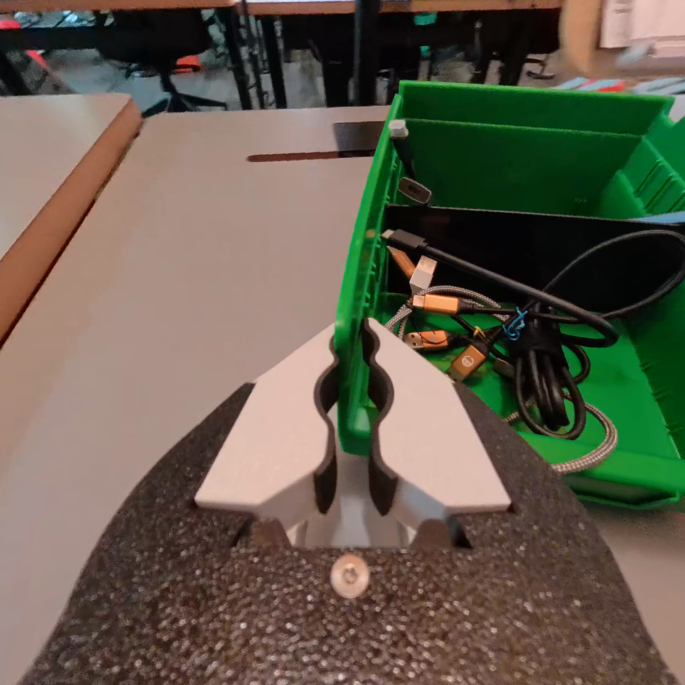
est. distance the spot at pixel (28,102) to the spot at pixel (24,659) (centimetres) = 64
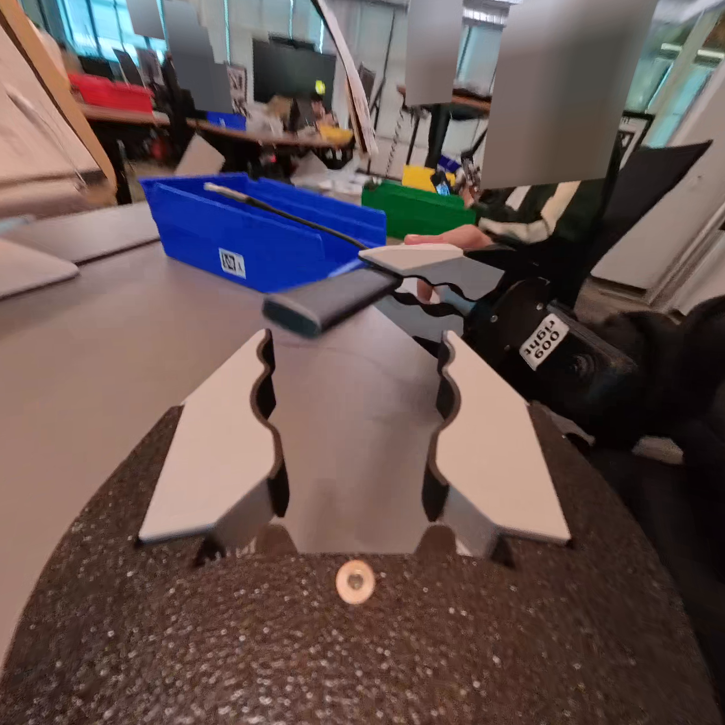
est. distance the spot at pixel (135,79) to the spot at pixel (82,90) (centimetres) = 353
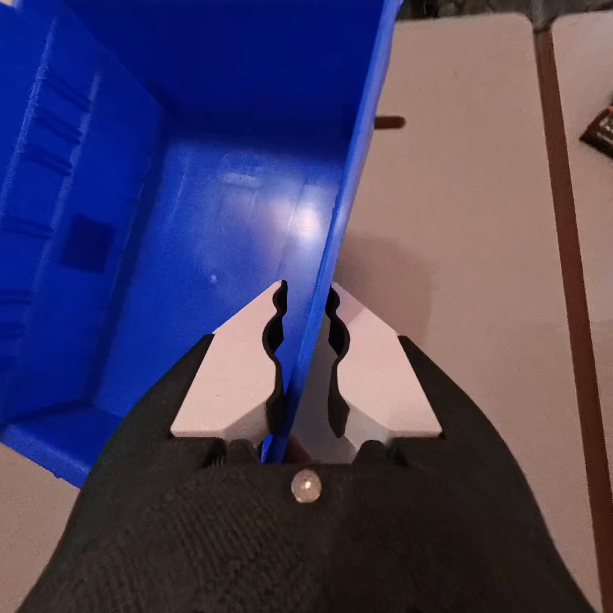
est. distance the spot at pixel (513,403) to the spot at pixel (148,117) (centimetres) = 41
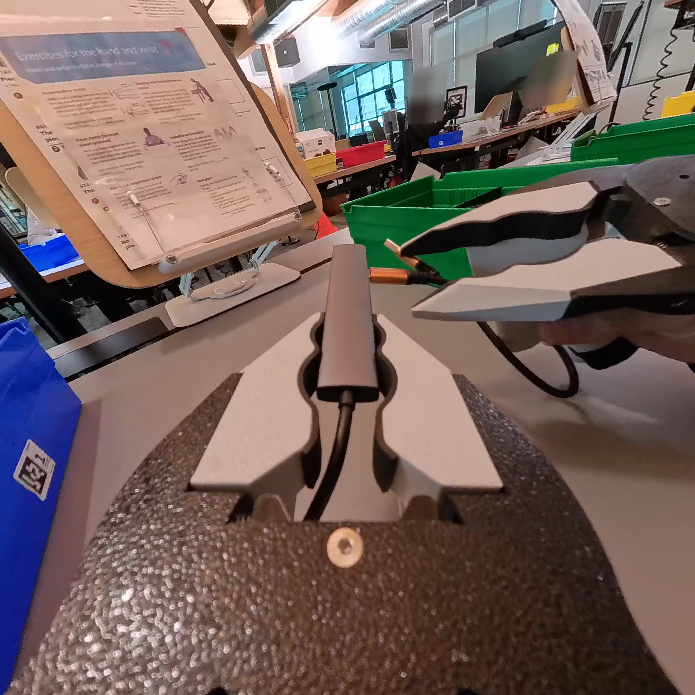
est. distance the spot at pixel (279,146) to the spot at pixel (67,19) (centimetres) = 26
